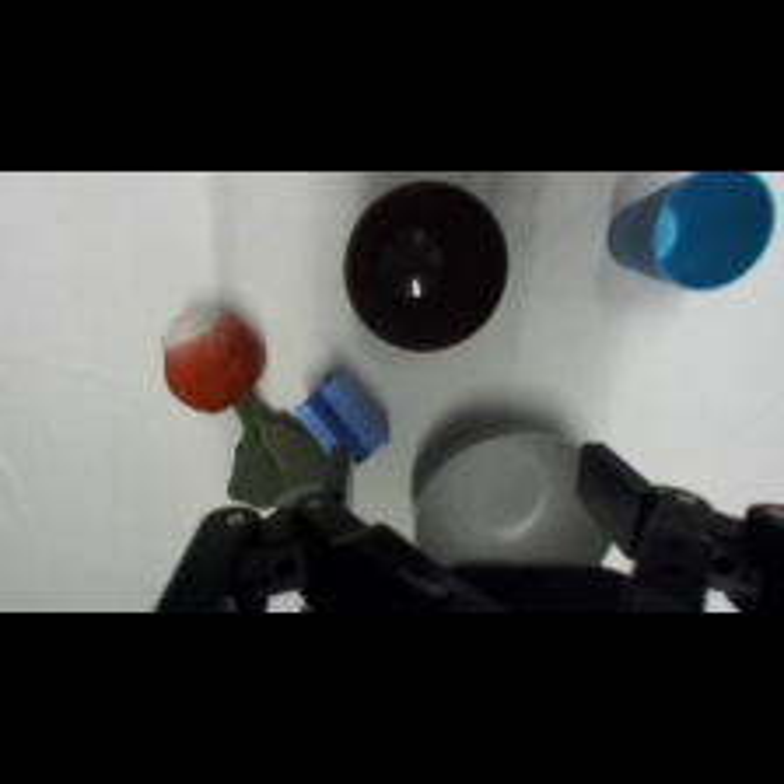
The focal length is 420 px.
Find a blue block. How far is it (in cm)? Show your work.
Position in the image: (341, 418)
Opposite edges: (315, 388), (376, 450)
Span in the image = sqrt((376 - 315)**2 + (450 - 388)**2) = 87 px
True span ~ 7.2 cm
Depth = focal length * true span / span in the image = 420 * 7.2 / 87 = 34.8 cm
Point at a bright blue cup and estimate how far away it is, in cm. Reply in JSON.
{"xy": [691, 229], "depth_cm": 33.9}
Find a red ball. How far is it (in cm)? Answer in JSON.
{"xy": [215, 358], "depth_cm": 31.8}
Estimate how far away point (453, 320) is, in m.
0.287
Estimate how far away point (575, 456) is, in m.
0.373
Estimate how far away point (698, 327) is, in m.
0.381
